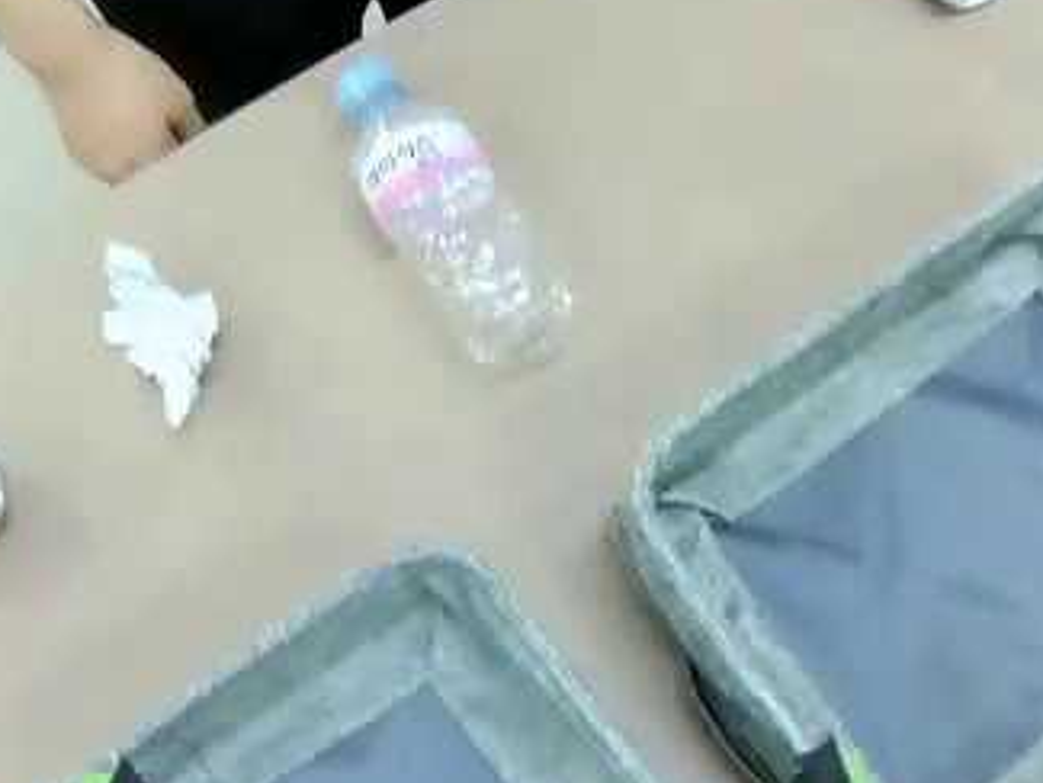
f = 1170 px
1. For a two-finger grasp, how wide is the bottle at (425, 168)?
5.4 cm
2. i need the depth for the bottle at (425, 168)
49.7 cm
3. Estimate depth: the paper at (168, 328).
51.6 cm
